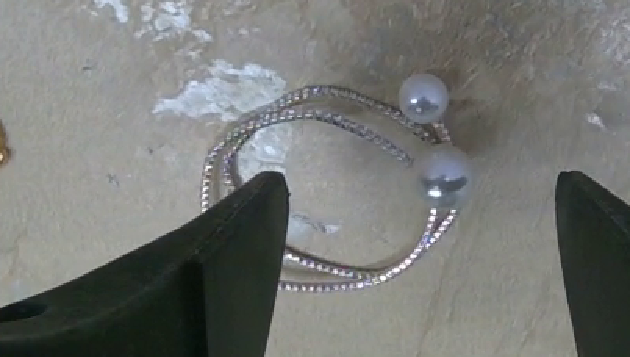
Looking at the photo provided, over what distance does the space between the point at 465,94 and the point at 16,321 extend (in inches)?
4.25

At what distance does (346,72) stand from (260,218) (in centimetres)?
4.8

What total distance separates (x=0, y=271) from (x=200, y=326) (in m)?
0.137

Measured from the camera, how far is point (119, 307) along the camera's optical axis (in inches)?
3.22

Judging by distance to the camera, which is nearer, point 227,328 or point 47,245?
point 227,328

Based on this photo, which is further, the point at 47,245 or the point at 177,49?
the point at 47,245

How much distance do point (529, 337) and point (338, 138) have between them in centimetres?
8.2

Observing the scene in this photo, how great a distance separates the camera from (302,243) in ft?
0.619

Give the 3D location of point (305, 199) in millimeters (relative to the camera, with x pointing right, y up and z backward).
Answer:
(-2, -5, -181)

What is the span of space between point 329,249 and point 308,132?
1.42 inches

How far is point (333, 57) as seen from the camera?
15.8 cm

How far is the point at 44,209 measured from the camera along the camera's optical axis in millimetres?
198

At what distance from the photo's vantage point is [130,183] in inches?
7.41

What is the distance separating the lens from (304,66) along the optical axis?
0.161 metres

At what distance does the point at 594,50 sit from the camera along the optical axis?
144 millimetres

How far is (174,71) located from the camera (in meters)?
0.168

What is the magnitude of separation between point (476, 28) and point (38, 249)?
0.449 ft

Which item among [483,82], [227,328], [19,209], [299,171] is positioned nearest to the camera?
[227,328]

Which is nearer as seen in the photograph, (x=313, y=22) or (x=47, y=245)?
(x=313, y=22)

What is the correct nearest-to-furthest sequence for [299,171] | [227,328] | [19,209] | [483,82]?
[227,328] → [483,82] → [299,171] → [19,209]

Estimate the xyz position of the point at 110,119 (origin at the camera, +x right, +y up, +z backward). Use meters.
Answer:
(-0.050, 0.015, -0.179)

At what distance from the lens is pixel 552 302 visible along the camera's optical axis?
0.606 ft

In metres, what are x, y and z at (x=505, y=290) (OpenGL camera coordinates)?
(0.053, -0.031, -0.185)
